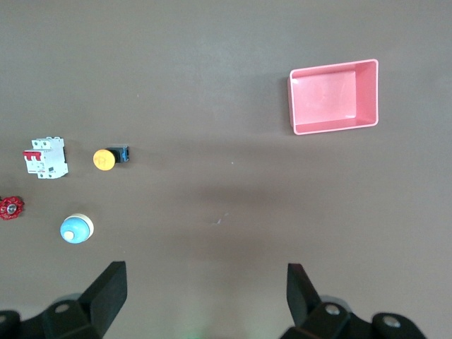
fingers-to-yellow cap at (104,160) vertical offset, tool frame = 4 cm up.
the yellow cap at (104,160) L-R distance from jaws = 21 cm to the left.
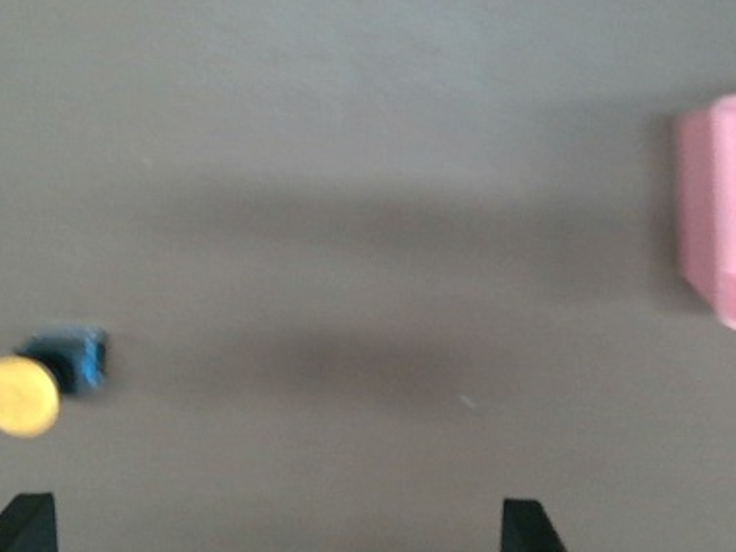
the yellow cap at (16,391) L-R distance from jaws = 14 cm to the left.
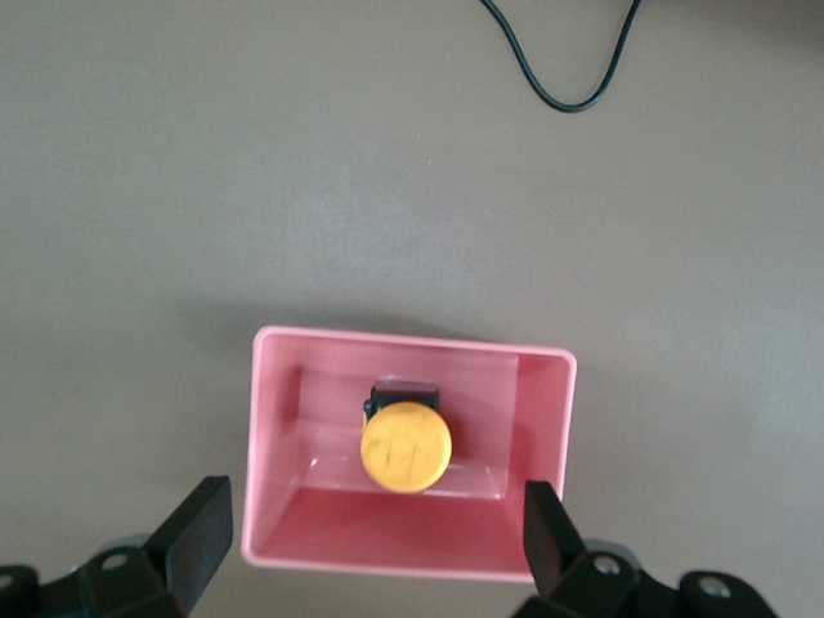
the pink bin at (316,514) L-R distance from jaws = 4 cm to the left.
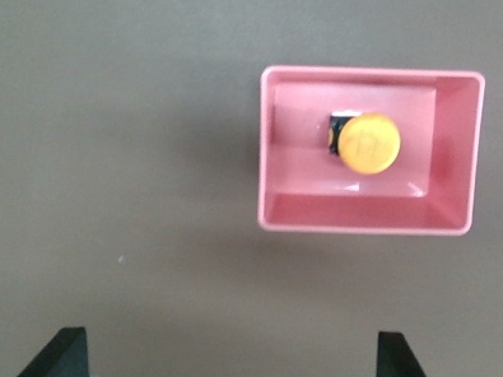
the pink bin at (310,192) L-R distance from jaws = 5 cm to the right.
